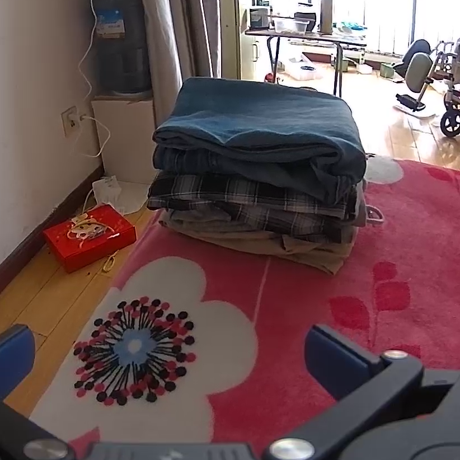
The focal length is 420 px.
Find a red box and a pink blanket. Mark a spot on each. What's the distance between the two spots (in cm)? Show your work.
Red box: pixel (77, 240), depth ≈ 128.8 cm
Pink blanket: pixel (189, 352), depth ≈ 42.4 cm
Gap across the image ≈ 32.1 cm
Depth gap = 128.8 - 42.4 = 86.4 cm
Straight-line distance = √(gap across the image² + depth gap²) = √(32.1² + 86.4²) = 92.2 cm
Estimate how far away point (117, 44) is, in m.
1.485
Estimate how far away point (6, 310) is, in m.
1.138
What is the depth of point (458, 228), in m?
0.532
